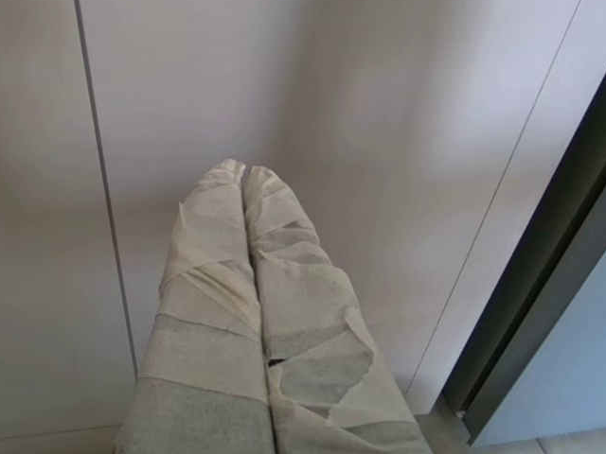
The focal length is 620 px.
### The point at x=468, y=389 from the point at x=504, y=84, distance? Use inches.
25.2 in

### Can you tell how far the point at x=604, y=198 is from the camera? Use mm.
It's 797 mm away.

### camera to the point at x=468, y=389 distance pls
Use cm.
It's about 115.6 cm away.

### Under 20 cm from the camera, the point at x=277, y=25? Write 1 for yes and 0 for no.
0

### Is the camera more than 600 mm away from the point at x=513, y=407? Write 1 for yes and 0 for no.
1

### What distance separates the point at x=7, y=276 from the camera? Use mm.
Around 682 mm.

